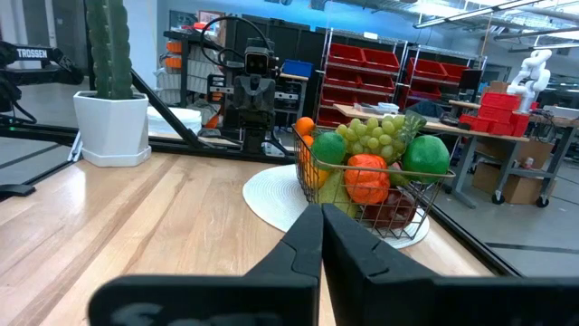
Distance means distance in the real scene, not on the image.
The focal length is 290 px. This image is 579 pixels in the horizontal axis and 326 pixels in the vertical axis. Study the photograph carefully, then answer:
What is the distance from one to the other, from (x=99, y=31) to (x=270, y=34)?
427.1 centimetres

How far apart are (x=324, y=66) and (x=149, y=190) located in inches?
166.14

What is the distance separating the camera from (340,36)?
14.701 ft

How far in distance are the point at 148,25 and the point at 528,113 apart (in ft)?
18.649

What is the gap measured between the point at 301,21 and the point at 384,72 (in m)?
1.646

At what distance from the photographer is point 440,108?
10.649 ft

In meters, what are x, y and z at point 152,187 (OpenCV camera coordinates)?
(-0.253, 0.042, 0.533)

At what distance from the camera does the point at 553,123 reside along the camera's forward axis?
2897 mm

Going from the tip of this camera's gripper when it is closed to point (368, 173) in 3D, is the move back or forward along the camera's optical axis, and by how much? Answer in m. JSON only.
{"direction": "forward", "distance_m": 0.318}

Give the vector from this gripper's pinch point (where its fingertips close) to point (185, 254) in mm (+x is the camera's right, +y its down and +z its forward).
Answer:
(-145, 96, 262)

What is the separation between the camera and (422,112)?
3238mm

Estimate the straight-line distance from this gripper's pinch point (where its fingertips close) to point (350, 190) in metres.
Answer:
0.341

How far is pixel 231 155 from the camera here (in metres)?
0.741

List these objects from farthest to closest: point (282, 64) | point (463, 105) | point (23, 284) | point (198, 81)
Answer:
point (282, 64) > point (463, 105) > point (198, 81) > point (23, 284)

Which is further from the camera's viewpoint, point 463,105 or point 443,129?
point 463,105

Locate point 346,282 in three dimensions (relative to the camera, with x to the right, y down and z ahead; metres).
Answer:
(0.014, 0.029, 0.072)

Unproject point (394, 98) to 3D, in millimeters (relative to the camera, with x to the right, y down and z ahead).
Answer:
(1644, -1047, 4592)

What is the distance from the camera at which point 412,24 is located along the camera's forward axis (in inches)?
201.86

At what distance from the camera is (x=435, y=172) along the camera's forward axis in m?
0.429

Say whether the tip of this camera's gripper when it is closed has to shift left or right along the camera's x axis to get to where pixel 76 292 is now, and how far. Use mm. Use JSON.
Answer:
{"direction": "left", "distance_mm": 226}

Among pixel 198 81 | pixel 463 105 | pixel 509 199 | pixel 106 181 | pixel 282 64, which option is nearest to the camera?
pixel 106 181

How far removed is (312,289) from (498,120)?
3202mm

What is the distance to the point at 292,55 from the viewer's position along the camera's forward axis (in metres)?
4.477

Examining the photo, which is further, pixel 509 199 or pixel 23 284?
pixel 509 199

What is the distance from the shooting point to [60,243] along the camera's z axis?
35.7cm

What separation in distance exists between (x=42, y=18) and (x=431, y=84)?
6449 millimetres
